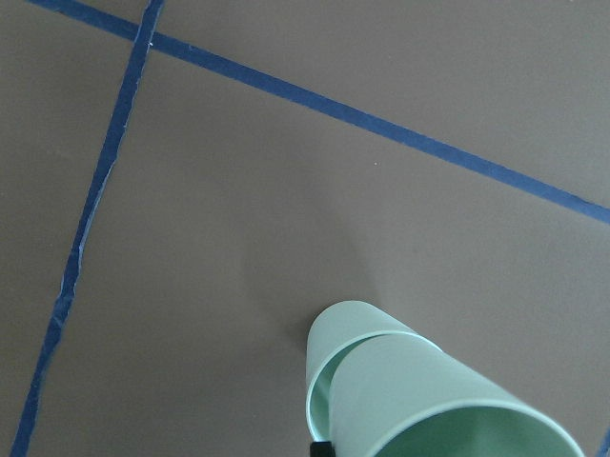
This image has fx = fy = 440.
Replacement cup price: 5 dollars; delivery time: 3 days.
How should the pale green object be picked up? Gently, by its outer sides
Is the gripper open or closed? Can't tell, no fingers are clearly visible
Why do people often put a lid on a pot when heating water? A lid keeps the heat in, so the water boils sooner.
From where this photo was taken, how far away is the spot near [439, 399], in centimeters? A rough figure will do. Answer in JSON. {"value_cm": 15}
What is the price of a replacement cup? 5 dollars
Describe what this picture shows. Two pale green, cup-like objects are close together over a grey-brown surface crossed by dark blue lines.
